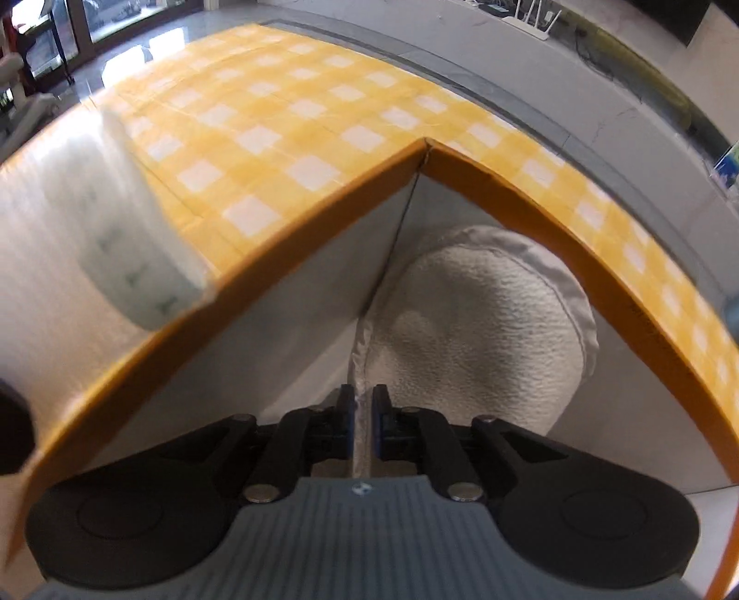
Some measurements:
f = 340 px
Input: Guess how far the surface at (576, 56) is from the lens.
Output: Close to 34.4 in.
Input: Under 20 in from the camera, the surface at (496, 93)? Reply YES or NO.
Output: NO
Input: camera to the surface at (620, 133) distance pls
Output: 35.5 in from the camera.
Input: Can you tell me which is farther away, the surface at (637, 214) or the surface at (505, 99)?
Output: That would be the surface at (505, 99).
Input: Estimate the true distance between the surface at (637, 214) and the surface at (531, 79).
Output: Close to 25.7 in.
Input: Give the depth of the surface at (578, 150) relative to the camera.
Output: It's about 40.3 in away.
Input: Camera-to-surface at (531, 79) range?
Output: Approximately 39.6 in.
